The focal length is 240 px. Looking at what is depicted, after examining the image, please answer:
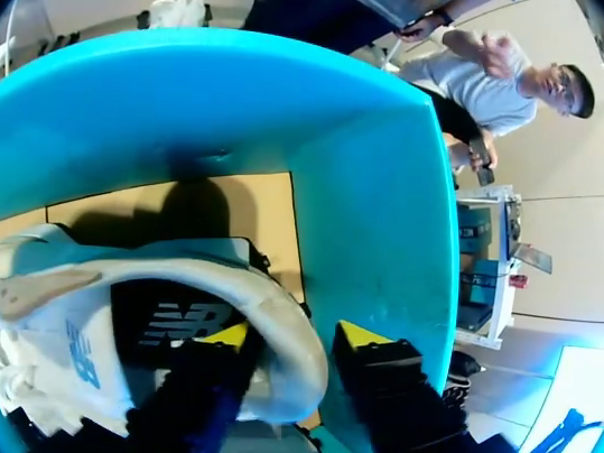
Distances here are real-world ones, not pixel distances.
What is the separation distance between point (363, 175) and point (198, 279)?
0.096 metres

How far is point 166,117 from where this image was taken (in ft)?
0.222

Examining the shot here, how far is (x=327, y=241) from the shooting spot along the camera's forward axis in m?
0.162

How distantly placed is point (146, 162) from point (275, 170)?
104 mm

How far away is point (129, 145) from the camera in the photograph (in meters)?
0.077

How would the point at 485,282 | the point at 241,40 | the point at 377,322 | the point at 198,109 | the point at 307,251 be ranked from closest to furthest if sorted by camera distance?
the point at 241,40 < the point at 198,109 < the point at 377,322 < the point at 307,251 < the point at 485,282

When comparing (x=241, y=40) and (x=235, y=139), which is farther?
(x=235, y=139)

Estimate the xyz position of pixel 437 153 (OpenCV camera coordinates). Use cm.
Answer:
(5.6, -3.1, 8.3)

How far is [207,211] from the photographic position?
166 mm

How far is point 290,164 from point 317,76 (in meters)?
0.111

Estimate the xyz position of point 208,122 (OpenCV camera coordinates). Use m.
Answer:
(-0.037, -0.041, 0.082)

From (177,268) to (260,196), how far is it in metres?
0.116

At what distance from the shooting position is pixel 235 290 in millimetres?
84

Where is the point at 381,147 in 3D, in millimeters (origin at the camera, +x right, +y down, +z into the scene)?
(39, -39, 108)

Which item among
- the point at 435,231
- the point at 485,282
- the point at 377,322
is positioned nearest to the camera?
the point at 435,231

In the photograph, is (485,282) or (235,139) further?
(485,282)

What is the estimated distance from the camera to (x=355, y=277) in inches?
5.53

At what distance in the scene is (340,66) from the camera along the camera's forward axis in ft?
0.194

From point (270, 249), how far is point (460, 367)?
148.0 centimetres

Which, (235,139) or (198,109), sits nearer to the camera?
(198,109)

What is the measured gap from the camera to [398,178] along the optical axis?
10.3cm

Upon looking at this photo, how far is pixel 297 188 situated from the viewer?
0.621 ft

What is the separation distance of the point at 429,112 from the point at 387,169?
3.6 centimetres
